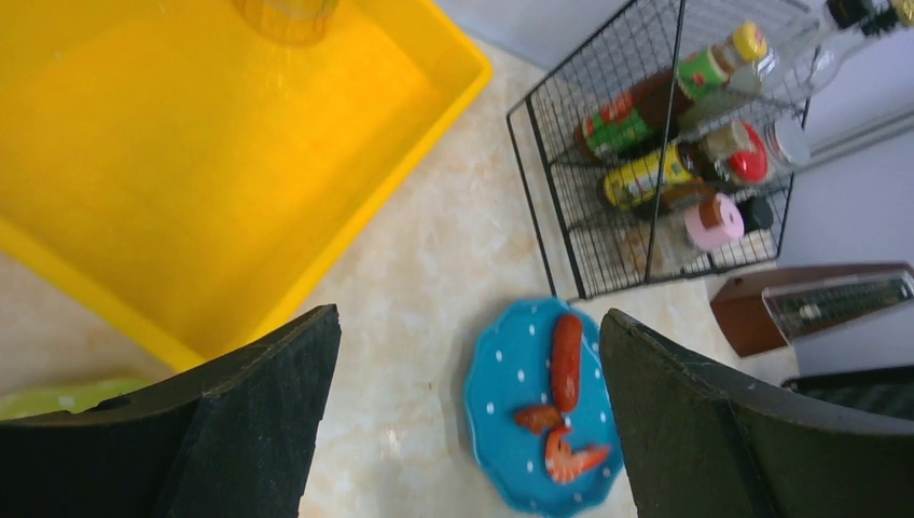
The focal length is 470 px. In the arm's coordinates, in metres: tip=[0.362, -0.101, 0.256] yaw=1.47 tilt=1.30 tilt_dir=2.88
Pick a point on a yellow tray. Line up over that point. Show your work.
Yellow tray: pixel (210, 148)
Spot straight below the gripper: (298, 390)
Gap right in the picture ≈ -0.092 m
Gap up in the picture ≈ 0.172 m
Picture right, in the arm's axes = (cos(yaw), sin(yaw)) = (cos(1.47), sin(1.47)) = (0.101, 0.995)
Picture up, in the arm's axes = (-sin(yaw), cos(yaw)) = (-0.995, 0.101)
Move = gap right · picture right + gap up · picture up = -0.092 · (0.101, 0.995) + 0.172 · (-0.995, 0.101) = (-0.180, -0.074) m
Goal = tip + move = (0.362, -0.101) + (-0.180, -0.074) = (0.182, -0.175) m
Length of the move = √((-0.180)² + (-0.074)²) = 0.195 m
Lined up to begin with (within 0.02 m)? 0.195 ≥ 0.02, so no
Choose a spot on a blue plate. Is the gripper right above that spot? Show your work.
Blue plate: pixel (506, 387)
Spot straight below the gripper: (298, 390)
Gap right in the picture ≈ 0.180 m
Gap up in the picture ≈ 0.013 m
Picture right, in the arm's axes = (cos(yaw), sin(yaw)) = (cos(1.47), sin(1.47)) = (0.101, 0.995)
Picture up, in the arm's axes = (-sin(yaw), cos(yaw)) = (-0.995, 0.101)
Move = gap right · picture right + gap up · picture up = 0.180 · (0.101, 0.995) + 0.013 · (-0.995, 0.101) = (0.005, 0.180) m
Goal = tip + move = (0.362, -0.101) + (0.005, 0.180) = (0.367, 0.079) m
Length of the move = √(0.005² + 0.180²) = 0.180 m
Lined up (within 0.02 m)? 0.180 ≥ 0.02, so no
